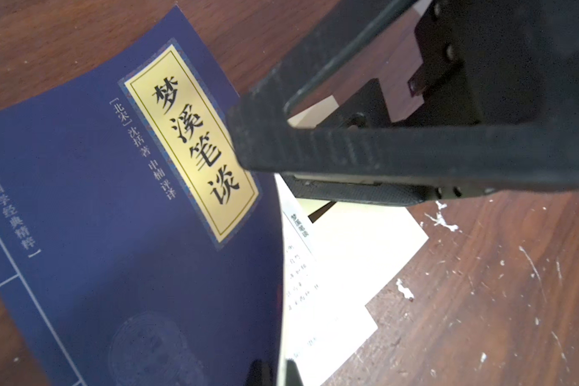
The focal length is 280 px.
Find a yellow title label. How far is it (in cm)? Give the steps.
Position in the image: (164, 88)
Edge pixels: (150, 63), (242, 218)
Span in the image = sqrt((242 - 150)**2 + (218 - 63)**2) = 180 px
Real span ~ 9.8 cm
Distance from the camera = focal length * real span / span in the image = 280 * 9.8 / 180 = 15.2 cm
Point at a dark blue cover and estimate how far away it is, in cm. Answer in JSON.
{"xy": [144, 310], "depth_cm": 13.6}
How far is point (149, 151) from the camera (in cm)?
15.0
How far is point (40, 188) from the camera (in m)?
0.13
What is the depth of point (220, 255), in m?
0.15
